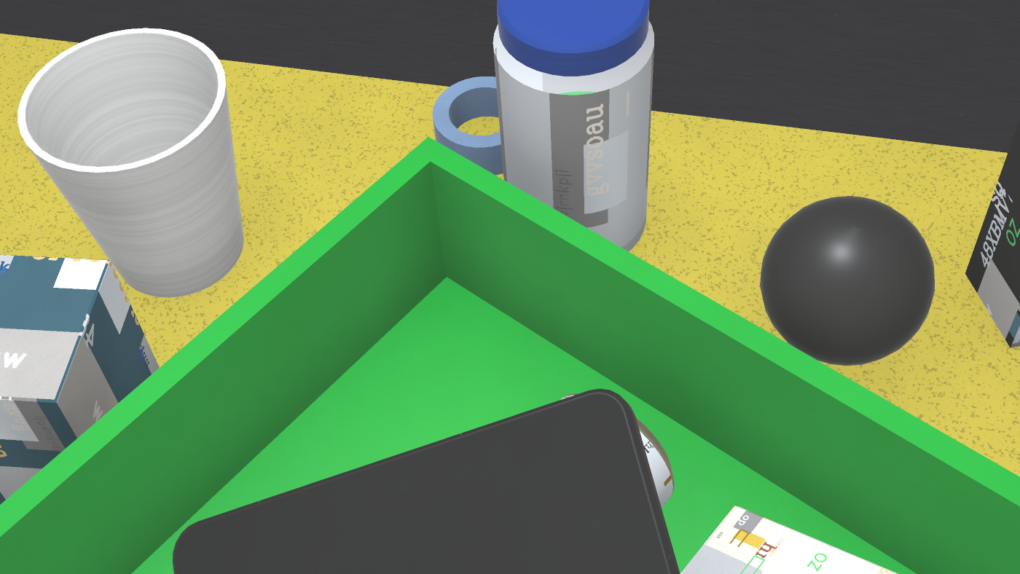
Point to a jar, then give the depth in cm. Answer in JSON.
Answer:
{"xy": [578, 108], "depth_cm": 48.7}

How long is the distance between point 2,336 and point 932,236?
381 mm

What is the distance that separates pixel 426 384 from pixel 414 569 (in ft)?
0.49

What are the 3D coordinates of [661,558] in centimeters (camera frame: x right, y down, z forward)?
(4.2, 7.6, 36.6)

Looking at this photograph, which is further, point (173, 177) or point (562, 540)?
point (173, 177)

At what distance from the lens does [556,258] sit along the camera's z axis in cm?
49.4

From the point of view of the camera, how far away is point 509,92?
0.50 metres

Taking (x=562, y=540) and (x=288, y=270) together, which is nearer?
(x=562, y=540)

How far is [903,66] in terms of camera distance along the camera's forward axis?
1.74m

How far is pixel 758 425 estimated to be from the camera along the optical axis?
476mm

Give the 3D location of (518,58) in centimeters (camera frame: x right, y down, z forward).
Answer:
(0.3, -8.4, 48.3)

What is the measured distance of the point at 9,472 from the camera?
1.596ft

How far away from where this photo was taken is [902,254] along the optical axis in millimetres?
487

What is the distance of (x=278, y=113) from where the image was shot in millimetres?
640

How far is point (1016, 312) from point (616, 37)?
0.20 metres

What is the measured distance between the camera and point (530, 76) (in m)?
0.48

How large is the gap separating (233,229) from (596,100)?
177 millimetres

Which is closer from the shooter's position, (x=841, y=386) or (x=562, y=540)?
(x=562, y=540)
